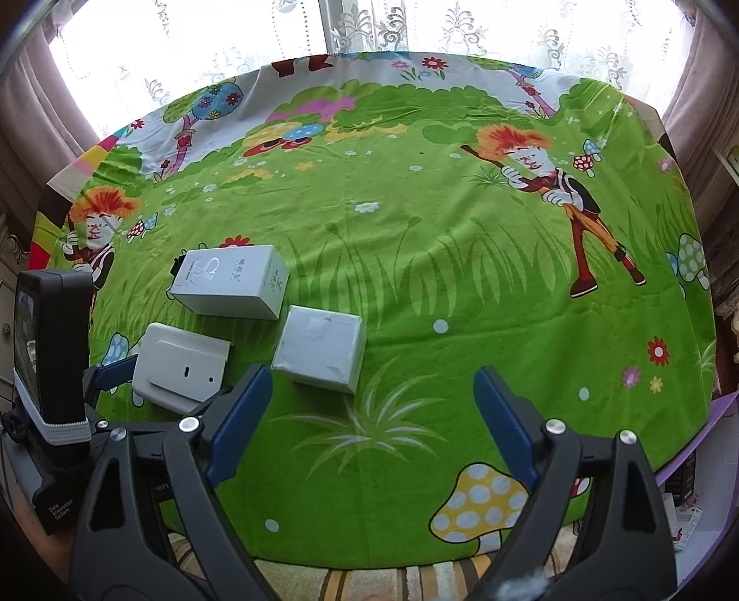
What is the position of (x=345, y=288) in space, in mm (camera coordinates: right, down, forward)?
(-21, 1, 205)

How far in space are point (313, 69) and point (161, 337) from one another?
0.458 m

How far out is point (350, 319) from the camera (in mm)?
157

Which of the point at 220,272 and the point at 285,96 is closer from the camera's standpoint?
the point at 220,272

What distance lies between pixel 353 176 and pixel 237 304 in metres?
0.170

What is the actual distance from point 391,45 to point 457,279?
0.467 metres

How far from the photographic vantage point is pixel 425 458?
146 millimetres

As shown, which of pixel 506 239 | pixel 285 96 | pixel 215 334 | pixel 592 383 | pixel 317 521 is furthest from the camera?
pixel 285 96

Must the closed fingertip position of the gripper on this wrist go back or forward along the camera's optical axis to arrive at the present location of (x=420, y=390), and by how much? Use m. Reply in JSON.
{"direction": "forward", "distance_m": 0.038}

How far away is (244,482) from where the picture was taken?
141 millimetres

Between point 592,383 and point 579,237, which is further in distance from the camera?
point 579,237

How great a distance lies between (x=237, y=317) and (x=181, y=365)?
0.058 meters

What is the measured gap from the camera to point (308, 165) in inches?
11.46

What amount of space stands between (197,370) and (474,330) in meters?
0.192

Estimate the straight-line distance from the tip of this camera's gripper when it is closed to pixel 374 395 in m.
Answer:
0.049

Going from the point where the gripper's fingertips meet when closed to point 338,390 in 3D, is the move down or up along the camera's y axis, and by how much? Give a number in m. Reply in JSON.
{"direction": "down", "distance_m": 0.026}

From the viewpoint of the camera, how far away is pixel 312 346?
150mm

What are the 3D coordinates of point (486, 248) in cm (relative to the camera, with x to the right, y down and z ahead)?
(9.1, -3.2, 21.6)

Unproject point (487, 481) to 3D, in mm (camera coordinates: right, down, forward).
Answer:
(69, 118, 133)

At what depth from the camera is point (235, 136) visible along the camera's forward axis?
0.360 m

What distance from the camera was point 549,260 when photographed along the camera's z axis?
206 millimetres

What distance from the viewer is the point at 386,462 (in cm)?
14.7

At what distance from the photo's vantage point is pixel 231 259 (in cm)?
18.5

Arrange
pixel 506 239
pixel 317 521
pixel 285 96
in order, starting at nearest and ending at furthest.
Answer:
pixel 317 521
pixel 506 239
pixel 285 96

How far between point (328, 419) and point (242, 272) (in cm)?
11.1

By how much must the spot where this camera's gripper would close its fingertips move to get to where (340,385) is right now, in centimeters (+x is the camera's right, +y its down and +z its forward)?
(-1.9, 1.5, 1.4)

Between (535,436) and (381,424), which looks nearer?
(535,436)
